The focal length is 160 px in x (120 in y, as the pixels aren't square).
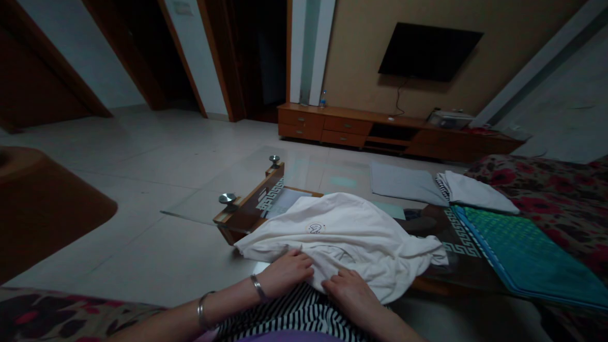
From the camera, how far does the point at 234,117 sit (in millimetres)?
2612

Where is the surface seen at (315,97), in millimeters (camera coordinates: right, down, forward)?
(147, -1142, 2000)

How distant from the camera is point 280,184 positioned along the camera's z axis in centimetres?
65.3

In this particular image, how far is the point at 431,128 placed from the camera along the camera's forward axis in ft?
5.700

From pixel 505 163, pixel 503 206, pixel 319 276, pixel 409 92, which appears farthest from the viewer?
pixel 409 92

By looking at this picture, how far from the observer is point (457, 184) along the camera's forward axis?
2.109 feet

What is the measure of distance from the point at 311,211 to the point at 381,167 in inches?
21.26

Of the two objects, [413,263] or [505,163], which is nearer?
[413,263]

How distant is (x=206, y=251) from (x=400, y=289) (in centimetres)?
78.9

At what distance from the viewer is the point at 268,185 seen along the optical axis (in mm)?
858

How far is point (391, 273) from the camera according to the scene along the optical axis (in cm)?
33.0

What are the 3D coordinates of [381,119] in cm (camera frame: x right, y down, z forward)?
(86.9, -74.8, 180.1)

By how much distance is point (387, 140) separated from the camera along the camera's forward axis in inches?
72.47

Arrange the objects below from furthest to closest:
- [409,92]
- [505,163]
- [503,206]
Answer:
[409,92], [505,163], [503,206]

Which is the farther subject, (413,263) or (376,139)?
(376,139)

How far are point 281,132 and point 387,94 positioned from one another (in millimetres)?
1311

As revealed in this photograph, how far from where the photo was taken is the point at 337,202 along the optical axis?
470 mm

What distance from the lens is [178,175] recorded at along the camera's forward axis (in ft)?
4.432

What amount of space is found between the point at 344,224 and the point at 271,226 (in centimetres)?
20.0

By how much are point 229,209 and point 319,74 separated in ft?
6.633

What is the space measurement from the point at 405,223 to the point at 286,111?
1.726 meters

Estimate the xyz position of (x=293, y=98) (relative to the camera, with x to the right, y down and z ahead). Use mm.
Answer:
(-116, -1157, 2075)
